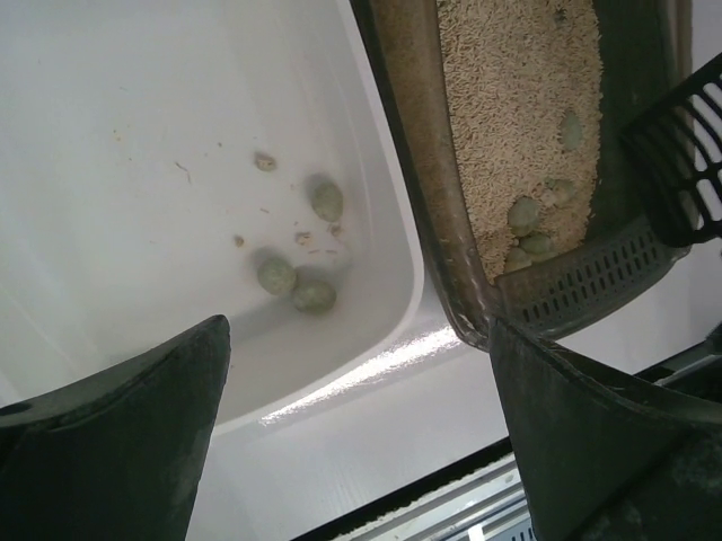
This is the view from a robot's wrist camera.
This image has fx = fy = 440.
How far forward must the end effector still travel before its fingertips draw even with the litter box at <557, 295>, in cm?
Answer:
13.7
Determine the axial distance between the fingertips and the white tray at <141, 104>. Use cm.
Answer:
21.5
Compared with the jaws, is the litter box at <557, 295> on the left or the right?
Answer:
right
How far is the white tray at <141, 104> displaced sideways from the gripper fingers, in cm? Count left as positive.
Answer:
15.8
